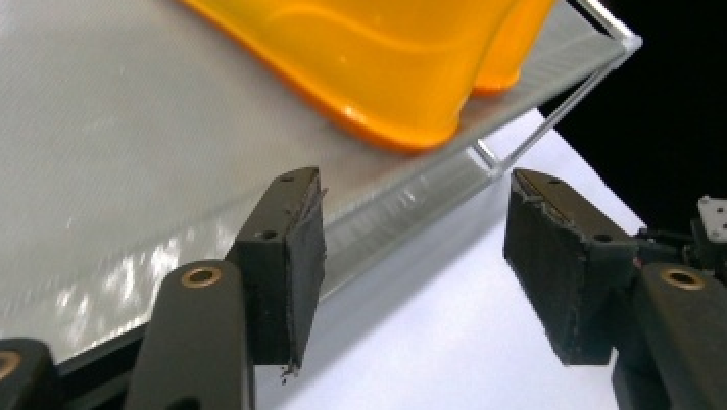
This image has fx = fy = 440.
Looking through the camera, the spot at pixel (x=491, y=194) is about 47.4 centimeters away.
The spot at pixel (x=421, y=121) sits 18.8 centimeters from the camera.
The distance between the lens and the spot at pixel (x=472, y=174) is 47.5 centimeters.
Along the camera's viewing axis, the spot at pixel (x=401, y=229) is 40.3 centimeters out.
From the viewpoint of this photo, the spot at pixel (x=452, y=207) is 43.8 centimeters away.
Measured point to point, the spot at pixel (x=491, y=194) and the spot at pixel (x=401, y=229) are 13.0 centimeters apart.
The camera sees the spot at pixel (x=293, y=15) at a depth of 18.8 centimeters.
